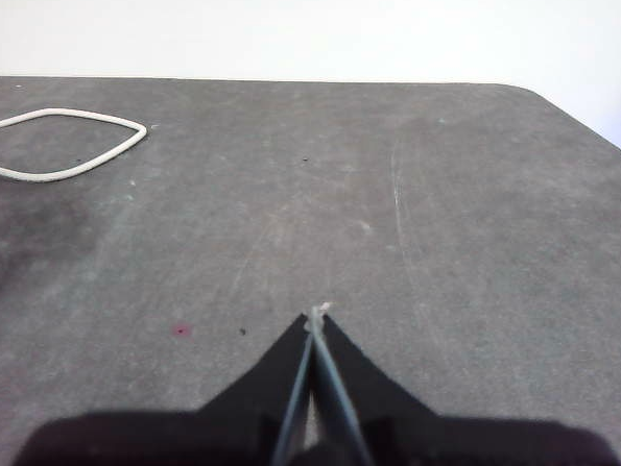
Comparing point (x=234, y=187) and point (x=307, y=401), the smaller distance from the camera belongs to point (x=307, y=401).
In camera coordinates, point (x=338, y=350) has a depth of 104 mm.
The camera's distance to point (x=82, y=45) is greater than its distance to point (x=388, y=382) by 578 mm.
